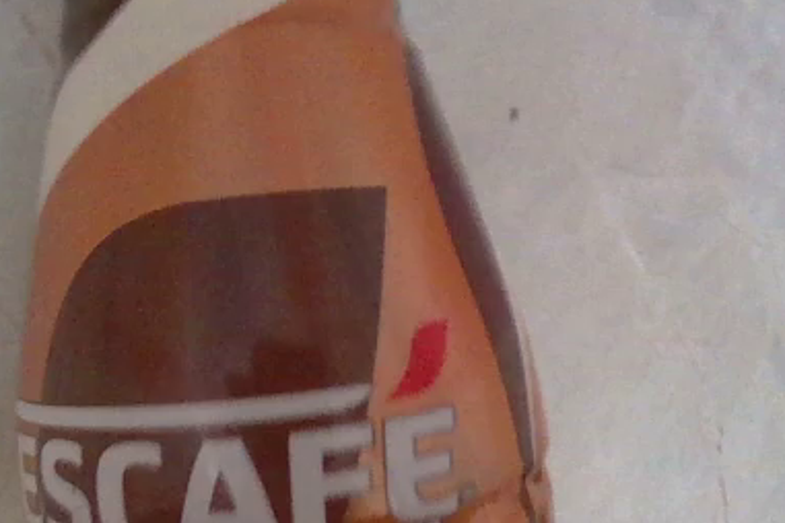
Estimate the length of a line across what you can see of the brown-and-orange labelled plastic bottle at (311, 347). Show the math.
Physical span ≈ 4.6 cm
Edges: (23, 374), (517, 329)
Apparent span = √((517 − 23)² + (374 − 329)²) = 496 px
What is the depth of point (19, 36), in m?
0.10
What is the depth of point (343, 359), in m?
0.07
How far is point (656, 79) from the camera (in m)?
0.15
